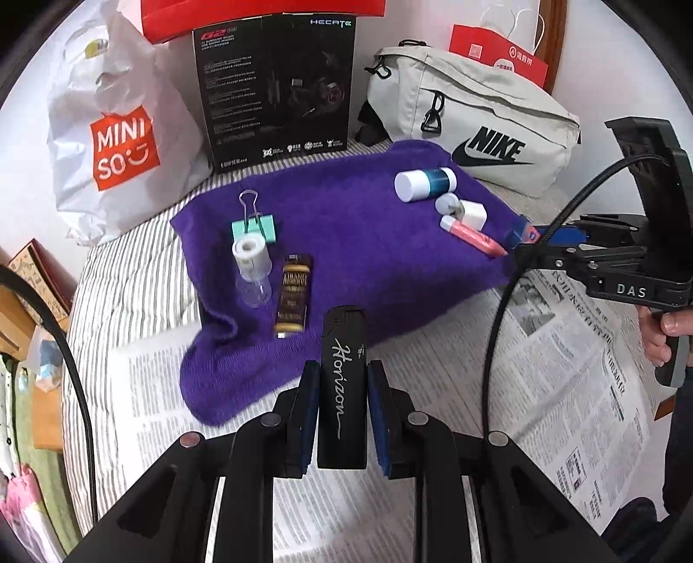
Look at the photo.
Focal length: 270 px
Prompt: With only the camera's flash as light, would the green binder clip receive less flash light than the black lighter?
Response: yes

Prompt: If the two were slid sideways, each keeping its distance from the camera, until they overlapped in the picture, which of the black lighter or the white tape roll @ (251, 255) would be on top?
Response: the black lighter

